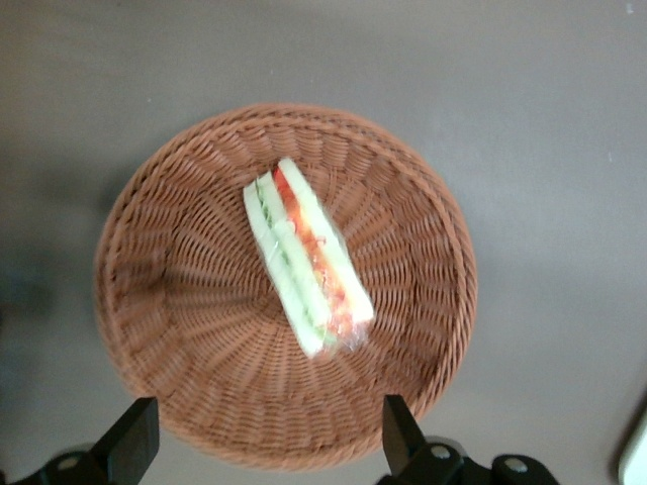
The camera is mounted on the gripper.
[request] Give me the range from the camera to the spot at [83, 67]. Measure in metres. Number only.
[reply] 0.310
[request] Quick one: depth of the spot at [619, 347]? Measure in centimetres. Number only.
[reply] 37.8
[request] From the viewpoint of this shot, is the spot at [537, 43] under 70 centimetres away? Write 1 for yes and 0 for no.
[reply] 1
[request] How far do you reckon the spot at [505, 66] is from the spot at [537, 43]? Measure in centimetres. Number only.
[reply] 3.1
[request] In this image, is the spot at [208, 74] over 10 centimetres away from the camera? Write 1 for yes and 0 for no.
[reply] 1
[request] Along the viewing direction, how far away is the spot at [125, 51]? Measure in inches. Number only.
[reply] 12.2
